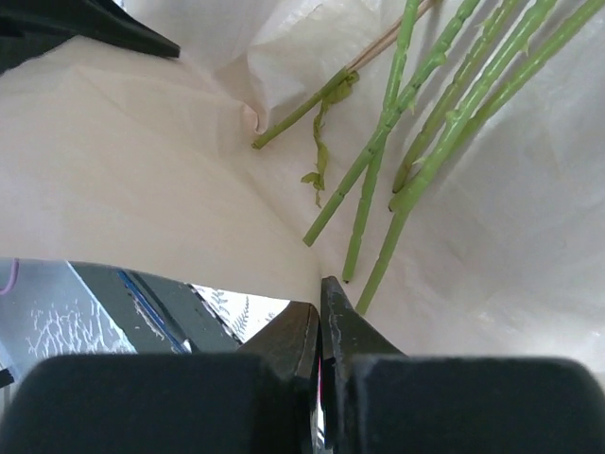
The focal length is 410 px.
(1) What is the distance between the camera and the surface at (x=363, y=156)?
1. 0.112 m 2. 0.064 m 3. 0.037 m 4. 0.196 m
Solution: 4
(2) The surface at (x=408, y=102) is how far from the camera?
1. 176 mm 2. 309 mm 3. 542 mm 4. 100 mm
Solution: 1
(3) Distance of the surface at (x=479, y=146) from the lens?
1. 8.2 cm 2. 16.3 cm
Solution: 2
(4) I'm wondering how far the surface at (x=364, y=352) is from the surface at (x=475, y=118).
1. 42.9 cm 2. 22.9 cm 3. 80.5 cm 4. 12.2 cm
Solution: 4
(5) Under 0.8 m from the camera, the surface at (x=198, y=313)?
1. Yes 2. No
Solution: 1
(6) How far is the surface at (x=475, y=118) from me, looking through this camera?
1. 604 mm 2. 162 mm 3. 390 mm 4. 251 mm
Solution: 2
